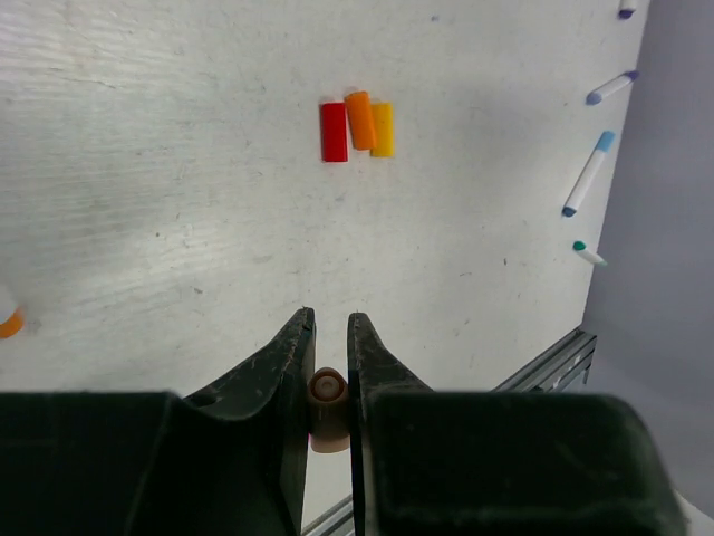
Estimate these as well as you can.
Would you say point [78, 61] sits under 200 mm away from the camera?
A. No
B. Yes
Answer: B
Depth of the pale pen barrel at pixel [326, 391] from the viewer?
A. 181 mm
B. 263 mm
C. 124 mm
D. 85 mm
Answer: C
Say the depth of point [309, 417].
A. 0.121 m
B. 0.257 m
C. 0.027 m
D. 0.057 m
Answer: A
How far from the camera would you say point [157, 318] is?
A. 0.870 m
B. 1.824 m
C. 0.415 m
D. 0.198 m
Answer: D
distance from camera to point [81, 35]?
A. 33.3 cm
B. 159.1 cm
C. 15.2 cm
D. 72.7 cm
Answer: C
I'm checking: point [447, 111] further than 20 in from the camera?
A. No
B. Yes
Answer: A
